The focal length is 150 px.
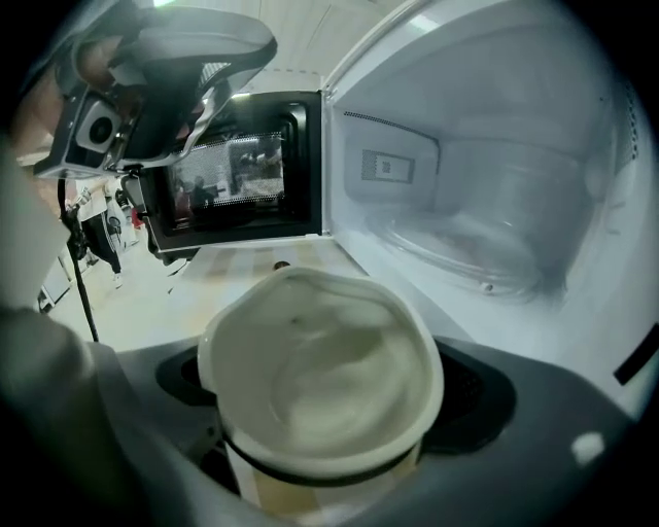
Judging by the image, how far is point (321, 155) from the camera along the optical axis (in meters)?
0.211

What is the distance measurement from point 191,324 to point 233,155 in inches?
9.59

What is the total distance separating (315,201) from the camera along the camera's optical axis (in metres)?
0.246

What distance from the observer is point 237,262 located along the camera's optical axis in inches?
8.64

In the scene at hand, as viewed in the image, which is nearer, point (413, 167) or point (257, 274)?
point (257, 274)

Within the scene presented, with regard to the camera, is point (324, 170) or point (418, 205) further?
point (418, 205)

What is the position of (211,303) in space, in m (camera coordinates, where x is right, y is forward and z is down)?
(-0.130, 0.151, 0.047)

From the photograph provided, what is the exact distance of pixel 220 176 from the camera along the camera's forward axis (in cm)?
20.7

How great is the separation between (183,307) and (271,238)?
0.568 ft

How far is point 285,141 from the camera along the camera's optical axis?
198 millimetres

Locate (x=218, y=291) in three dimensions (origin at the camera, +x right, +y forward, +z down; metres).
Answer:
(-0.131, 0.167, 0.037)

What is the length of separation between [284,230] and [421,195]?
0.995ft

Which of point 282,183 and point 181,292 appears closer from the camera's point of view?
point 181,292

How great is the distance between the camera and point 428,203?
11.88 inches

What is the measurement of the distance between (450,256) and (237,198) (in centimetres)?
31.2

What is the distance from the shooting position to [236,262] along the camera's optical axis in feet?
0.720

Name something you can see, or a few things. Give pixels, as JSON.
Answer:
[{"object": "open microwave", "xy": [484, 205]}]

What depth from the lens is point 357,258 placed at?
0.640 feet
